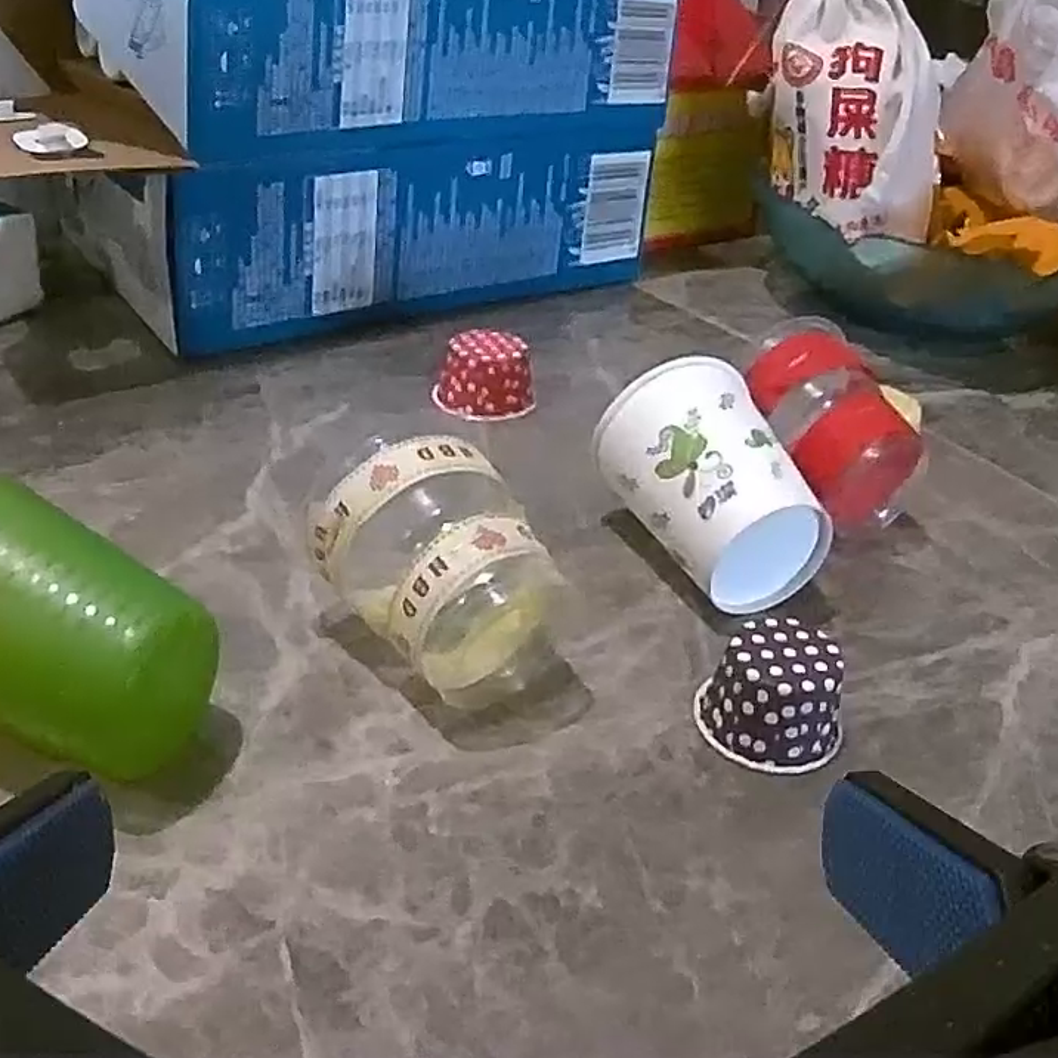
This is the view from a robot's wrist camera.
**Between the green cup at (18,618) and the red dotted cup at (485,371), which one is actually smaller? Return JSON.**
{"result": "red dotted cup"}

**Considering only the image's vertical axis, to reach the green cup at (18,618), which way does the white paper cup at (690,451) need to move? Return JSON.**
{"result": "down"}

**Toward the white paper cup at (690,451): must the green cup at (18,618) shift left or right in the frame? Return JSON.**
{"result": "right"}

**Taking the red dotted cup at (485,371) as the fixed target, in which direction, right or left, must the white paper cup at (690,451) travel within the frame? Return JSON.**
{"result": "left"}

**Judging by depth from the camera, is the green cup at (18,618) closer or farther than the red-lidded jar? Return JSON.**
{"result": "closer"}

